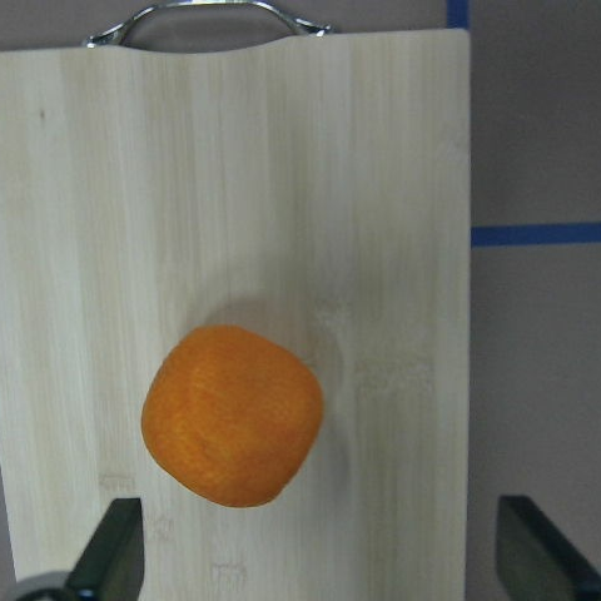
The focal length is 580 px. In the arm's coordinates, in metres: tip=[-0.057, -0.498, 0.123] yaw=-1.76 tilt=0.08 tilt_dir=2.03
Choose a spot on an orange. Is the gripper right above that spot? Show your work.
Orange: pixel (232, 413)
Spot straight below the gripper: (313, 417)
Error right in the image ≈ -0.031 m
Error up in the image ≈ 0.006 m
Image right, in the arm's axes = (cos(yaw), sin(yaw)) = (cos(-1.76), sin(-1.76)) = (-0.188, -0.982)
Image up, in the arm's axes = (-sin(yaw), cos(yaw)) = (0.982, -0.188)
Move = error right × image right + error up × image up = -0.031 × (-0.188, -0.982) + 0.006 × (0.982, -0.188) = (0.012, 0.029) m
Goal = tip + move = (-0.057, -0.498) + (0.012, 0.029) = (-0.045, -0.469) m
Distance to move = √(0.012² + 0.029²) = 0.031 m
Lined up (within 0.02 m)? 0.031 ≥ 0.02, so no
